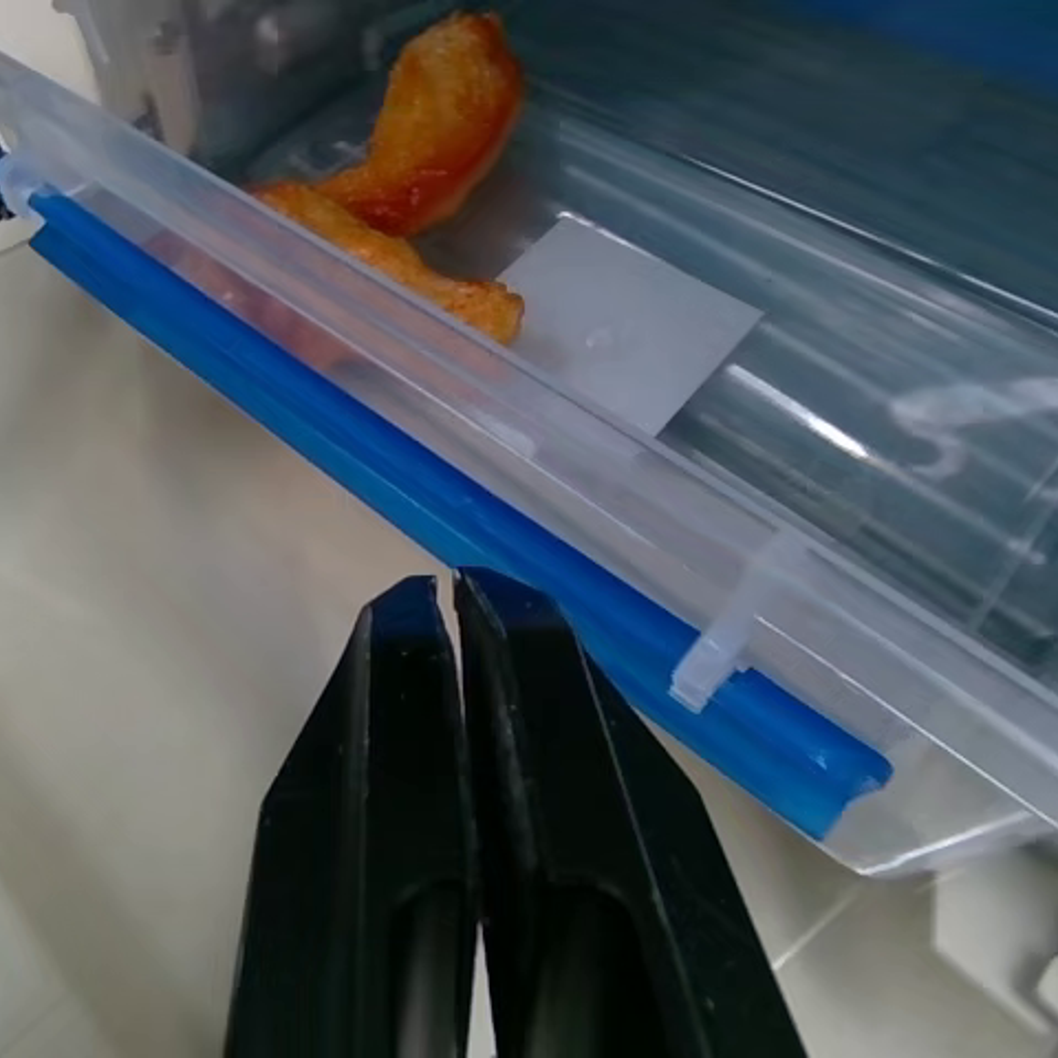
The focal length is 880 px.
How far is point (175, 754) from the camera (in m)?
0.18
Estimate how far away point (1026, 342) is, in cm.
19.3
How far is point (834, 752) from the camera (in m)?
0.11
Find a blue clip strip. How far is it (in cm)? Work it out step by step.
Pixel: (441, 505)
Endpoints: (36, 237), (852, 799)
Size in pixels = sqrt((852 - 36)^2 + (799 - 237)^2) = 991 px
Actual size ≈ 15.2 cm
Distance from the camera = focal length * actual size / size in pixels = 880 * 15.2 / 991 = 13.5 cm
